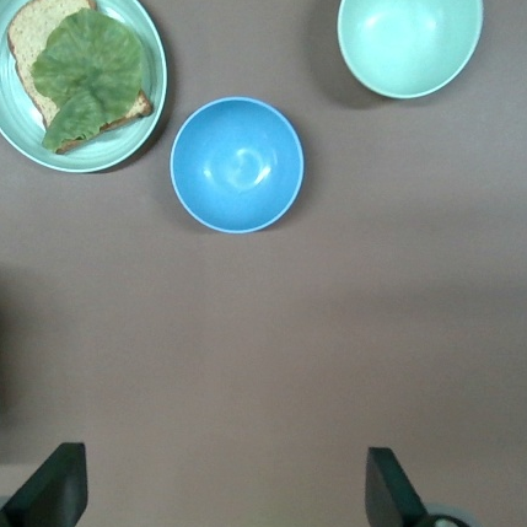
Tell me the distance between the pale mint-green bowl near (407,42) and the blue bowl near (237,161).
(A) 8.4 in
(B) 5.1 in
(A)
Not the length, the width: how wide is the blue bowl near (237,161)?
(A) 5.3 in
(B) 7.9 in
(A)
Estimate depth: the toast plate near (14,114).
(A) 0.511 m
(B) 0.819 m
(A)
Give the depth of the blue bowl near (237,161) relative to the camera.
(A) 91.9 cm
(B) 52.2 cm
(B)
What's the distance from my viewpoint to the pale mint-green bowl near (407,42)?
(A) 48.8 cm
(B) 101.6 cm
(A)
